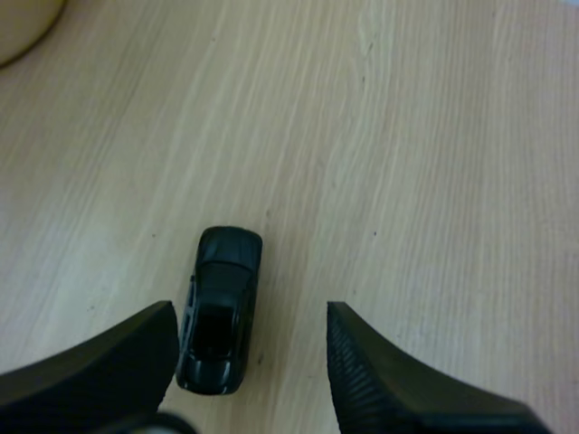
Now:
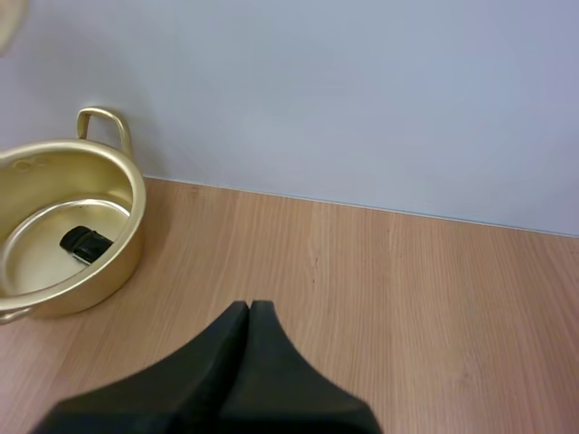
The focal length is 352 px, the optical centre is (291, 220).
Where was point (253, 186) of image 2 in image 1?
out of view
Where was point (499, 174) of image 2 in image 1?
out of view
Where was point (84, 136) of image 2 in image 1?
out of view
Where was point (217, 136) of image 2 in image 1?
out of view
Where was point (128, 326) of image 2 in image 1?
[43, 115]
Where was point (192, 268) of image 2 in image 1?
[158, 33]
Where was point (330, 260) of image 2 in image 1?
[394, 50]
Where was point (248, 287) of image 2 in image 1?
[253, 74]
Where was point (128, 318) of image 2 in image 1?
[45, 102]
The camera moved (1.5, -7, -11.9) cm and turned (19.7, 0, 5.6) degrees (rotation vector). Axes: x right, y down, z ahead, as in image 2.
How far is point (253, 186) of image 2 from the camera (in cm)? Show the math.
Same point in image 1: out of view, so can't triangulate
Estimated depth ≈ 38.1 cm
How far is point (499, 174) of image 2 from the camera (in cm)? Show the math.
Same point in image 1: out of view, so can't triangulate
Estimated depth ≈ 31.8 cm
